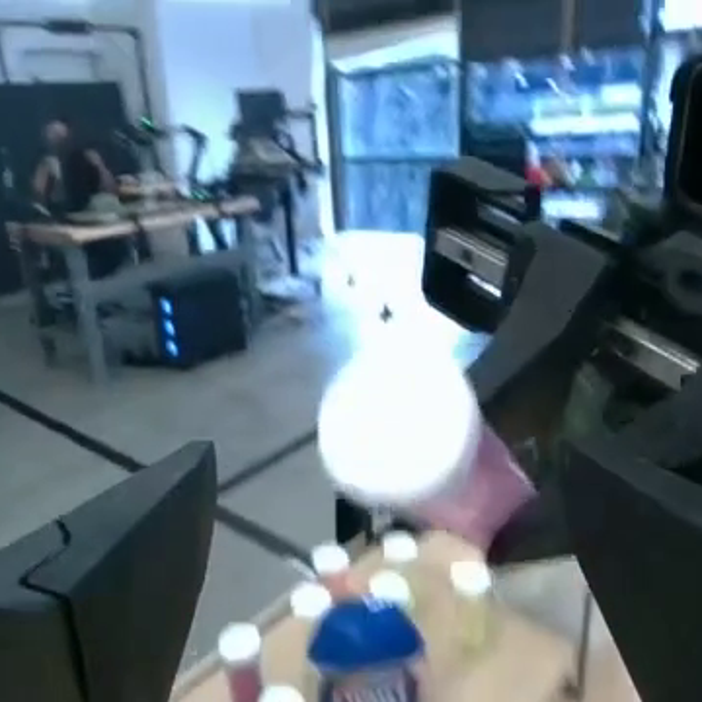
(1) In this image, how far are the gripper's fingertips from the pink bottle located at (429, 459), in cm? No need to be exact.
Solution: Around 1cm, I'd say.
